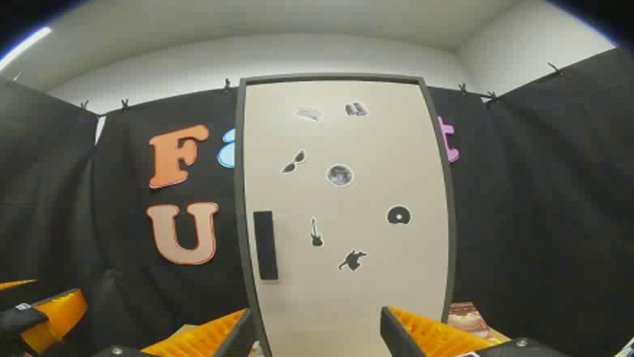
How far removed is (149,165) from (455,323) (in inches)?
52.30

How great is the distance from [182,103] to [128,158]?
361mm

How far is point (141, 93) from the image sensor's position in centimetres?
93.7

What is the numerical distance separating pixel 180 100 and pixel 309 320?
1106mm

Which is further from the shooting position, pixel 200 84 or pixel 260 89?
pixel 200 84

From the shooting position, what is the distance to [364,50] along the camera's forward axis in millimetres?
1210

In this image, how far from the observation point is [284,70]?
1135 millimetres

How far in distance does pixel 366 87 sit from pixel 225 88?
2.603 feet

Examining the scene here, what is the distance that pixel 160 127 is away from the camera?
0.898 metres

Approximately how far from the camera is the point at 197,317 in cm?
83.6

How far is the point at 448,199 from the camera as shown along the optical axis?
1.356 ft

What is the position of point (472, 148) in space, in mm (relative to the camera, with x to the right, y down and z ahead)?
(755, -214, 1013)

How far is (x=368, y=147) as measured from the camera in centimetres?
43.8

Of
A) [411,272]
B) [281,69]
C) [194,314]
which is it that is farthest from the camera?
[281,69]

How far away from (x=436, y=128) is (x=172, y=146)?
3.131ft

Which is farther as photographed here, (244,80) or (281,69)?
(281,69)

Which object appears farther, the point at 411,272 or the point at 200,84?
the point at 200,84

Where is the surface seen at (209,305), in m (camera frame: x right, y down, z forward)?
(-0.474, 0.597, 0.851)

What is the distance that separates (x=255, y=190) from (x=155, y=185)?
2.311ft

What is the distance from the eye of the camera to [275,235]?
0.422 m

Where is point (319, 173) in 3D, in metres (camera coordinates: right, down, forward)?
(0.005, -0.010, 0.436)

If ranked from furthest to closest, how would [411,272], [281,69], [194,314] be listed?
[281,69]
[194,314]
[411,272]

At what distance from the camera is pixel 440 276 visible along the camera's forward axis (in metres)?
0.395
